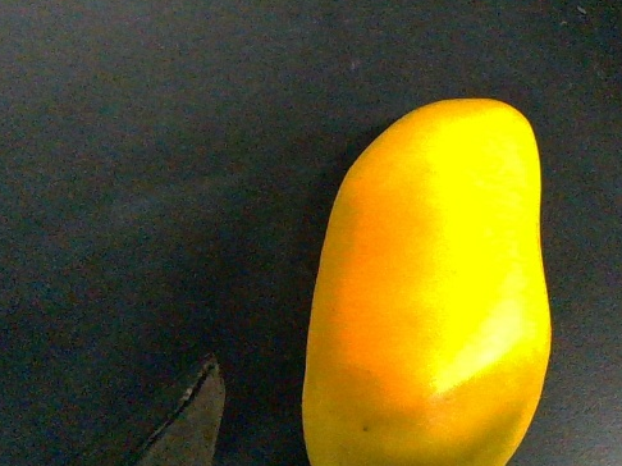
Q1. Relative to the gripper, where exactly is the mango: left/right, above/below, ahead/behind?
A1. Right 0.2 centimetres; up 0.2 centimetres; forward 1.0 centimetres.

